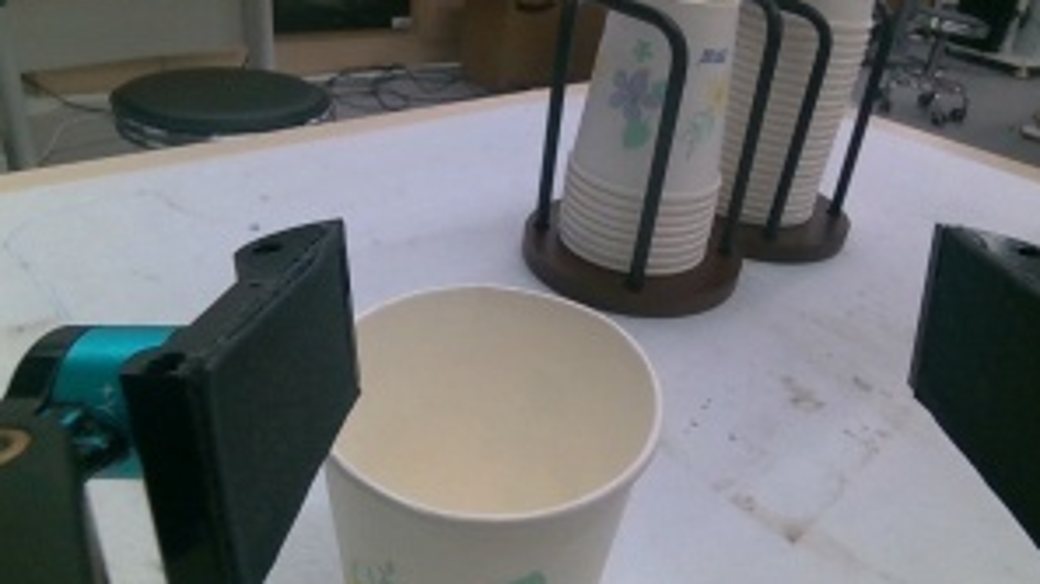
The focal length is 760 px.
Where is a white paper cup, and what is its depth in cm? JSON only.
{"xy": [491, 452], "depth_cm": 18.7}
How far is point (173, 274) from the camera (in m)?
0.313
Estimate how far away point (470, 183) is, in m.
0.443
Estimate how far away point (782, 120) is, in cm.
37.4
